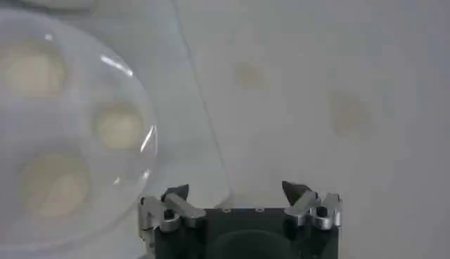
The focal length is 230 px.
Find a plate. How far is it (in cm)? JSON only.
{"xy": [47, 125], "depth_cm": 31.8}
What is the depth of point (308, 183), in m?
0.519
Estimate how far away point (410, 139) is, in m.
0.394
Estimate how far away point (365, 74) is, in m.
0.413
